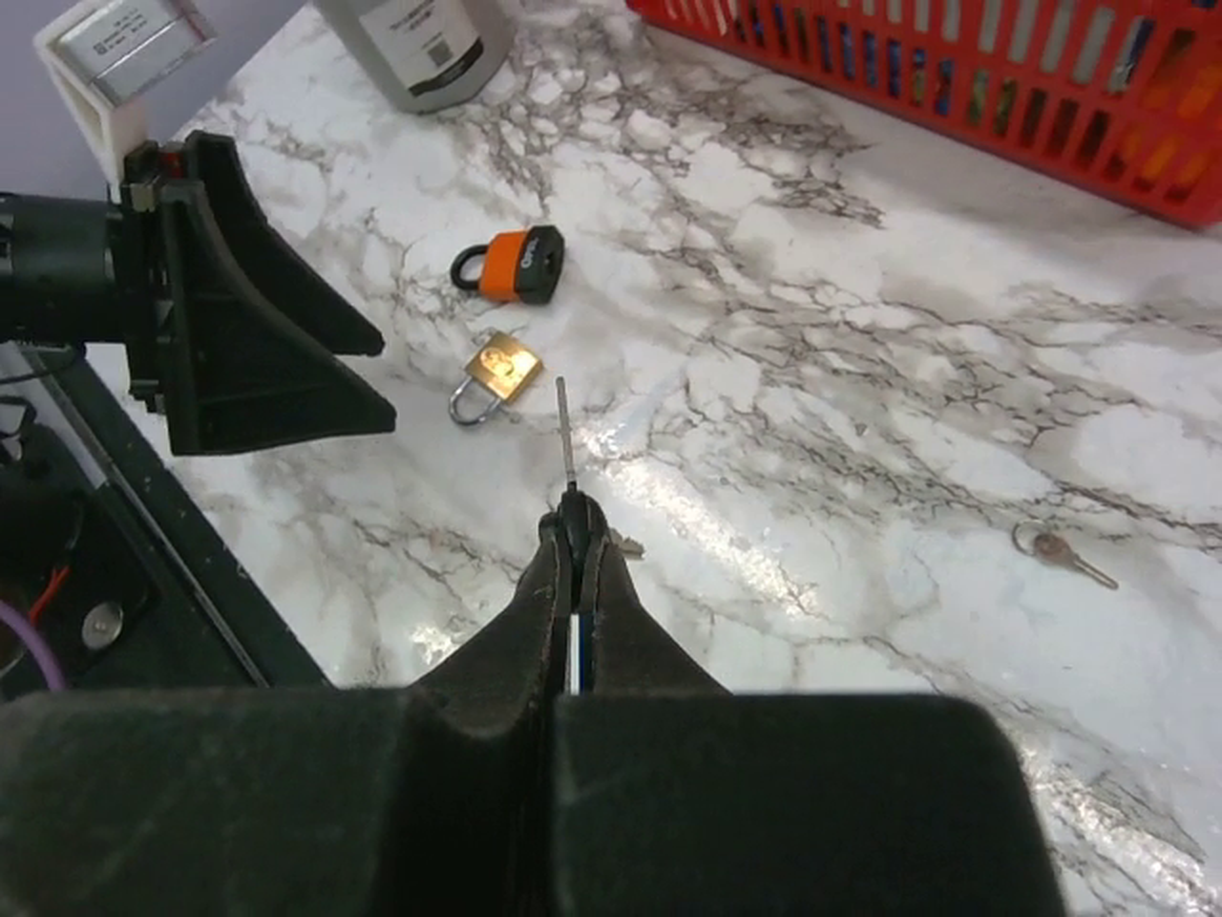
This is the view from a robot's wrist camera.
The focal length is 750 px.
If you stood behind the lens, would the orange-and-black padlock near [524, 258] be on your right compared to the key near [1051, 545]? no
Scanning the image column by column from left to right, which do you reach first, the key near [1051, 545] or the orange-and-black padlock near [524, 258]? the orange-and-black padlock
